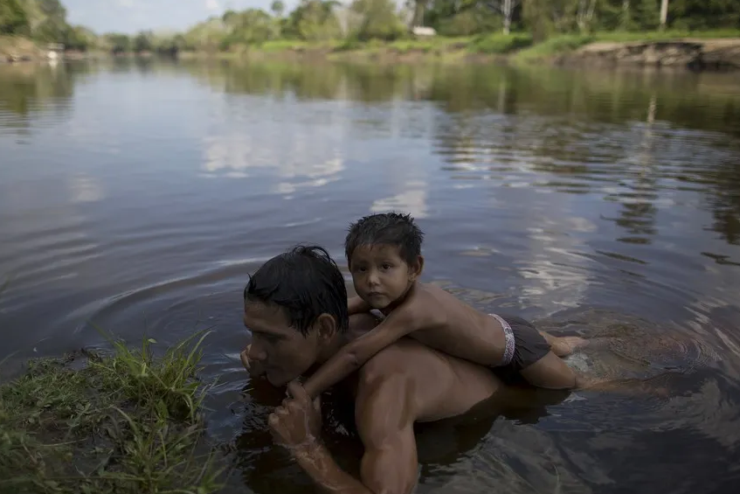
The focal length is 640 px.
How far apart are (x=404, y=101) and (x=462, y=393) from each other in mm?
18198

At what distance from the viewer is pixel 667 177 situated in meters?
9.08

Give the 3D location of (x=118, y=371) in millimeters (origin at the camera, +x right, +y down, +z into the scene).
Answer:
(-1336, 659, 3391)

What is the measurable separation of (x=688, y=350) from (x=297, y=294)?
8.95 ft

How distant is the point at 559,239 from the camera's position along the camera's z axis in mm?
6363

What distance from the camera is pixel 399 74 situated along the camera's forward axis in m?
40.1

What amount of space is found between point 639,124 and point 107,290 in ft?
42.0

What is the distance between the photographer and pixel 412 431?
2.81 m

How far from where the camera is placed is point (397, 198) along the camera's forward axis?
26.3 feet

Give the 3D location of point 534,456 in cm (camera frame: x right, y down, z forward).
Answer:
(79, 101, 306)

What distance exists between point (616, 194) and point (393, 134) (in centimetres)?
612

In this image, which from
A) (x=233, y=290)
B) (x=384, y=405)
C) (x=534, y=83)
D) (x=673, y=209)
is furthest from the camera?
(x=534, y=83)

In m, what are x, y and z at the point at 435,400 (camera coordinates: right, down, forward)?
(0.32, 0.75, 3.10)

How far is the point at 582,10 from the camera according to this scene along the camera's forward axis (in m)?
60.5

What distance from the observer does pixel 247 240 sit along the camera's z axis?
20.7 ft

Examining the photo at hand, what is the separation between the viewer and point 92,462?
2781 mm

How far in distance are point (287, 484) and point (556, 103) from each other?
60.9ft

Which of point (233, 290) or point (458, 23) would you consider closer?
point (233, 290)

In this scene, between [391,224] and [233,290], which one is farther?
[233,290]

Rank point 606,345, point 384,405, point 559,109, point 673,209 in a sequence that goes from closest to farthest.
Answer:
point 384,405 < point 606,345 < point 673,209 < point 559,109

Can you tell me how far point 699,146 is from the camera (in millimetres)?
11403

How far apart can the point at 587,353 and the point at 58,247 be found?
4.74 m
